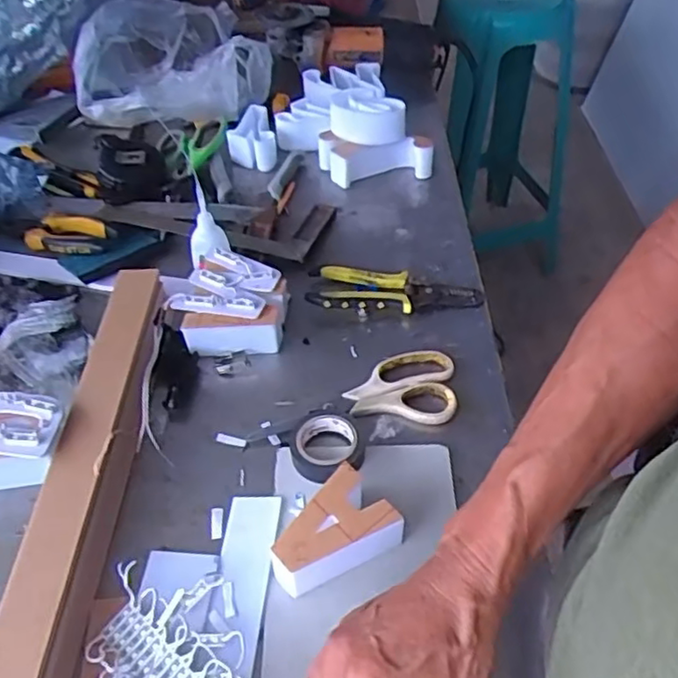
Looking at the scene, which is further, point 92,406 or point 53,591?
point 92,406

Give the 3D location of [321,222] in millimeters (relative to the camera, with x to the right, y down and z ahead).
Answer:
(-20, -130, 730)

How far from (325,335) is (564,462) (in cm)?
32.5

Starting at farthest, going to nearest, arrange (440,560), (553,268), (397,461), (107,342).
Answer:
(553,268) → (107,342) → (397,461) → (440,560)

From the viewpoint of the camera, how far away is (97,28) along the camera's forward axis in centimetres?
82.9

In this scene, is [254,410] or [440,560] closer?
[440,560]

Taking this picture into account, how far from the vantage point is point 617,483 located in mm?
389

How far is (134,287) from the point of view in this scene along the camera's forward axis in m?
0.63

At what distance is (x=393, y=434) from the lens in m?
0.55

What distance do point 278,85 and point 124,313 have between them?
0.55 metres

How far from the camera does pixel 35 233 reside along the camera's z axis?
2.337 feet

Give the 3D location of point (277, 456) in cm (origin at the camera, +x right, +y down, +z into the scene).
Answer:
(-5.0, 9.6, 53.2)

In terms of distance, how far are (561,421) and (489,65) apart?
1.22 meters

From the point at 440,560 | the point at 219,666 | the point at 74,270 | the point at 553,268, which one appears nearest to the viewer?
the point at 440,560

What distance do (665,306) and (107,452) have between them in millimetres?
396

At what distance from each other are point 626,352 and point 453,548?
0.14 m

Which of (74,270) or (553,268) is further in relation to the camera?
(553,268)

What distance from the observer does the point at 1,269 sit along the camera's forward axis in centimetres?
69.8

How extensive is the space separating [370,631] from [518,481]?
11.1cm

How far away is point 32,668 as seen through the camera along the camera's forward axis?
39.9 centimetres

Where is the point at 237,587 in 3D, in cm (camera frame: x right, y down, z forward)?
(-7.1, 17.3, 45.7)

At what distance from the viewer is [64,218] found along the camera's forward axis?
735 millimetres

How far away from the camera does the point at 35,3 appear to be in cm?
79.8
